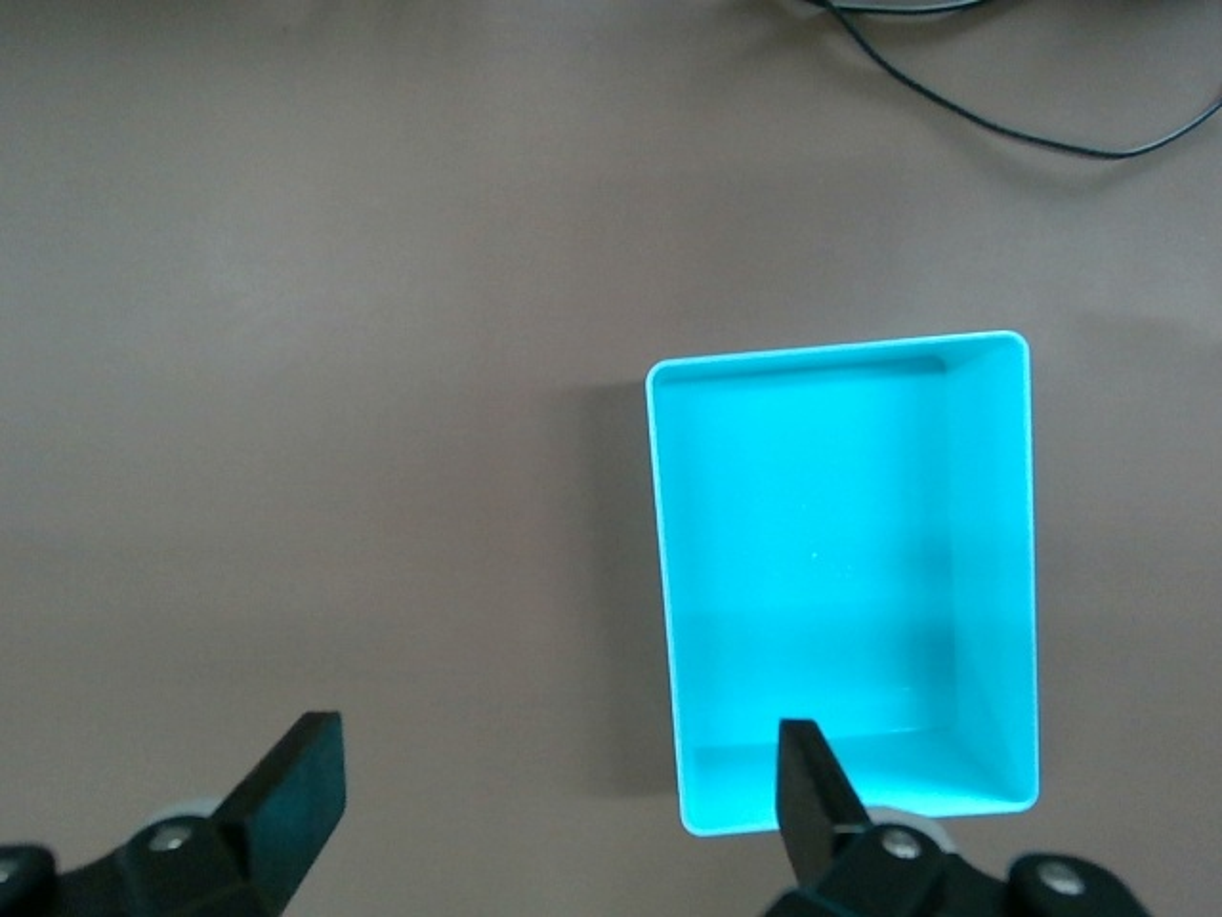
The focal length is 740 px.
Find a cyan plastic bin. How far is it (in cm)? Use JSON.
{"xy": [842, 488], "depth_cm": 57.6}
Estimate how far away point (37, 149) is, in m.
0.56
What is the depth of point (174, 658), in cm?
59.8
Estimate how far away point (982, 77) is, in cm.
54.5
